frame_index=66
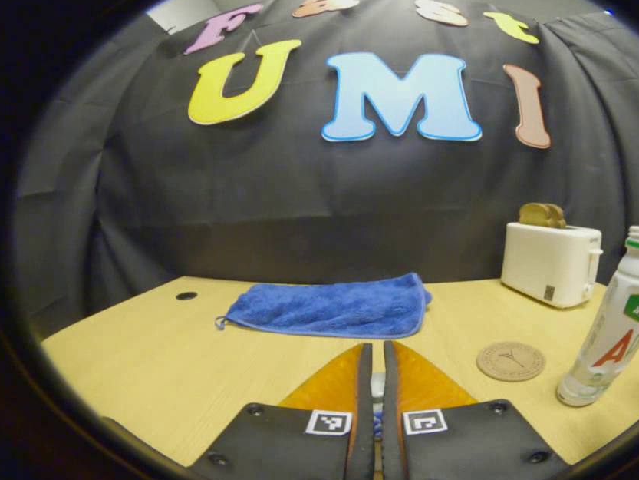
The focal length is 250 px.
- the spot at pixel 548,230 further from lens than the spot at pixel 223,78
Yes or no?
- No.
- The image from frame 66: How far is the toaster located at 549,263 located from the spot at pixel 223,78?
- About 39.5 inches.
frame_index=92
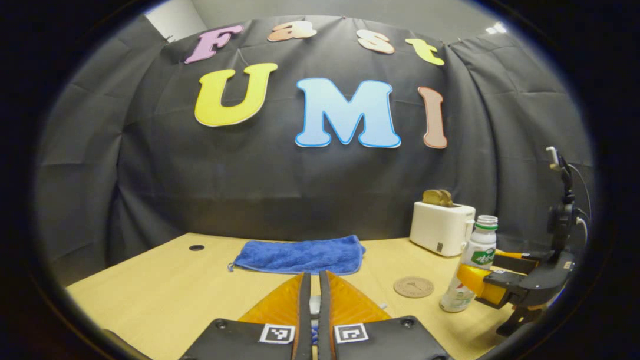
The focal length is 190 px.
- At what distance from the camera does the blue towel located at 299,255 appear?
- About 19.4 inches.
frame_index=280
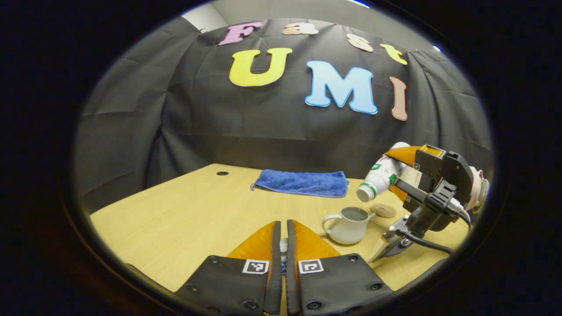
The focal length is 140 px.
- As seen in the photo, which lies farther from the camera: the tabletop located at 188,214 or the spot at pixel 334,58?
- The spot at pixel 334,58.
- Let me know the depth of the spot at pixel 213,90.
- About 24.6 inches.
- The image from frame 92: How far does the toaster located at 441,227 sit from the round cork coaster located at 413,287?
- About 10.5 inches.
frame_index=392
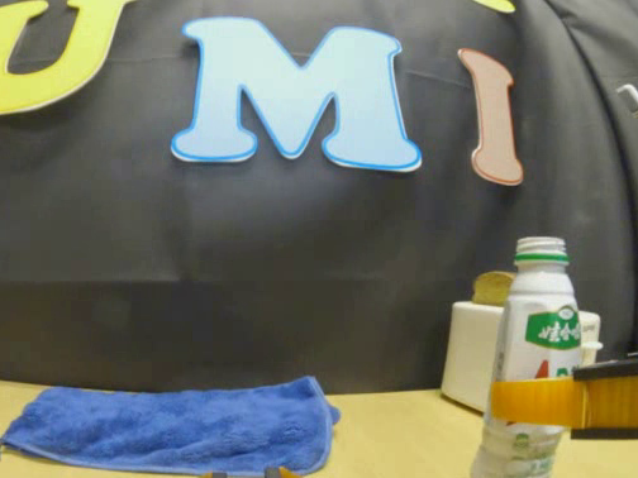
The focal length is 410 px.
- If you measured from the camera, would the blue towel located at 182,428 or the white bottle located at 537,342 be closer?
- The white bottle.
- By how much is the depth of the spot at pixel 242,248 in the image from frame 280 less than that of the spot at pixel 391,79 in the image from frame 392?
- 24.6 inches.
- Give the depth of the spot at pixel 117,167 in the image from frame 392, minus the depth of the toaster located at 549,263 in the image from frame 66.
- 8.9 inches.
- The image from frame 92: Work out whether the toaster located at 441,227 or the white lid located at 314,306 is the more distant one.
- The toaster.
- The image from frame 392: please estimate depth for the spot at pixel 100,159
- About 21.3 inches.
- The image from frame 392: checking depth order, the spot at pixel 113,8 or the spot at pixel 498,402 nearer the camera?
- The spot at pixel 498,402.
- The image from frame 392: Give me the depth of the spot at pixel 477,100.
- About 29.6 inches.
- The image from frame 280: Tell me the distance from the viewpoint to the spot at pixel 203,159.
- About 29.9 inches.
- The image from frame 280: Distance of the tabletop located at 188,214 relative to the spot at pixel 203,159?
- About 22.7 inches.
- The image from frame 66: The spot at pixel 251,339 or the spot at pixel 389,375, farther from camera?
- The spot at pixel 251,339.
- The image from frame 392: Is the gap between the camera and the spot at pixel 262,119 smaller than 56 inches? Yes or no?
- Yes.
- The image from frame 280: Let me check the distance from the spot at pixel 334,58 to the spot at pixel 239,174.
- About 36.1 inches.
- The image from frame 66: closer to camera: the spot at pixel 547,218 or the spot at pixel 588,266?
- The spot at pixel 588,266.
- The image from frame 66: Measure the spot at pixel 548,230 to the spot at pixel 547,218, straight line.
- About 1.8 inches.
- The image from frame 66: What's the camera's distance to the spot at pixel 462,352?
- About 10.5 inches.
